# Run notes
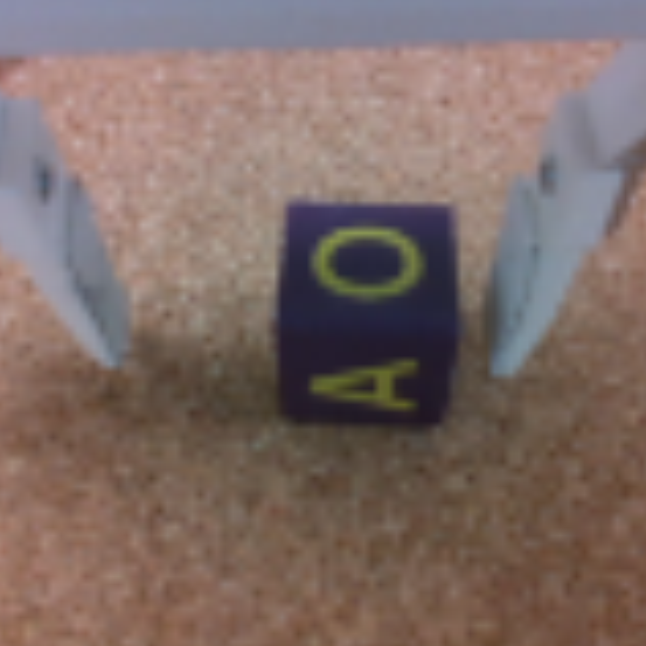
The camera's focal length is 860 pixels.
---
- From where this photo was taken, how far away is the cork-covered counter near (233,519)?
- 16.6 centimeters
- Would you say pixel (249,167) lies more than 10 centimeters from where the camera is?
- yes
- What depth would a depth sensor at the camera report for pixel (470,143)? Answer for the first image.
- 22.7 centimeters
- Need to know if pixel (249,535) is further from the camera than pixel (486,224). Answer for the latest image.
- no
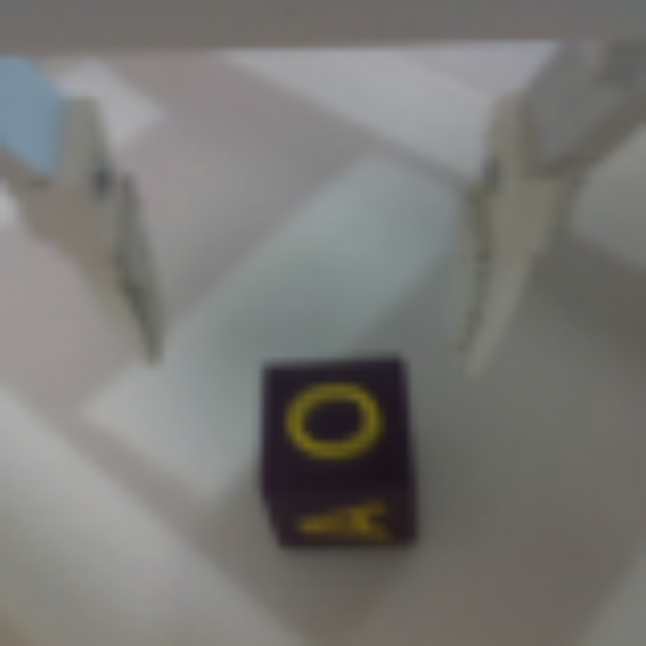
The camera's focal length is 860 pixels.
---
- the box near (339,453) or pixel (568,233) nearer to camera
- the box near (339,453)
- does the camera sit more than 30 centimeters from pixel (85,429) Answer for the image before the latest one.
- no
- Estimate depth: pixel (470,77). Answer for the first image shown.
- 24.5 centimeters
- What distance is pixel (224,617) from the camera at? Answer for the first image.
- 15.5 centimeters
